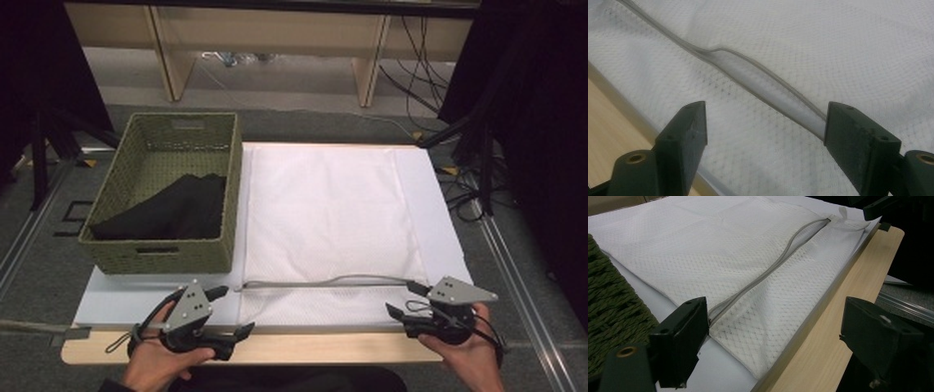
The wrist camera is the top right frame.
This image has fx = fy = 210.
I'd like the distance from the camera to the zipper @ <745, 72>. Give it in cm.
Roughly 21.6 centimetres from the viewpoint.
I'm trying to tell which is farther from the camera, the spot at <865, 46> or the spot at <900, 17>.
The spot at <900, 17> sits farther back.
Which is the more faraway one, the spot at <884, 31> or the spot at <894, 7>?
The spot at <894, 7>, I'd say.
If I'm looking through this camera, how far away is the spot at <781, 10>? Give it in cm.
It's 30.4 centimetres away.
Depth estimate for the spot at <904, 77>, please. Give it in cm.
The camera is 22.6 centimetres from the spot at <904, 77>.
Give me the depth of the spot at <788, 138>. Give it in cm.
It's about 16.9 centimetres away.
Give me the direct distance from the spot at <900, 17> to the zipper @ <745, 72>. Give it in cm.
Best guess: 25.1 centimetres.
